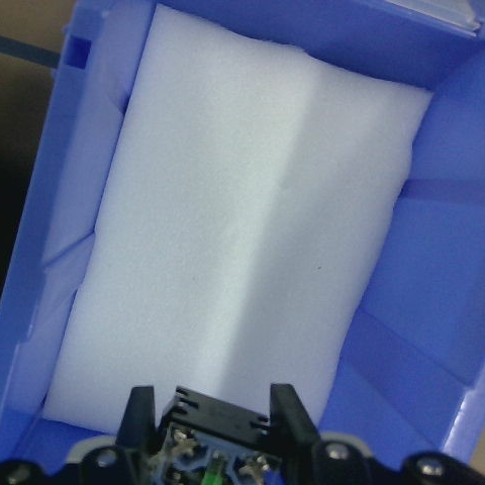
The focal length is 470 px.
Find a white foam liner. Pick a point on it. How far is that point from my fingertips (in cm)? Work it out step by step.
Where the fingertips would meet: pixel (210, 411), depth ≈ 16.0 cm
White foam liner: pixel (255, 231), depth ≈ 29.0 cm
Ahead = object depth - fingertip depth = 29.0 - 16.0 = 13.0 cm
Right of the fingertips ≈ 3.7 cm
Down from the fingertips ≈ -6.4 cm
Distance = √(ahead² + right² + down²) = √(13.0² + 3.7² + (-6.4)²) = 15.0 cm
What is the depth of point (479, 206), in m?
0.219
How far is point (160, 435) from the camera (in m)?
0.139
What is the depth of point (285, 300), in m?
0.295
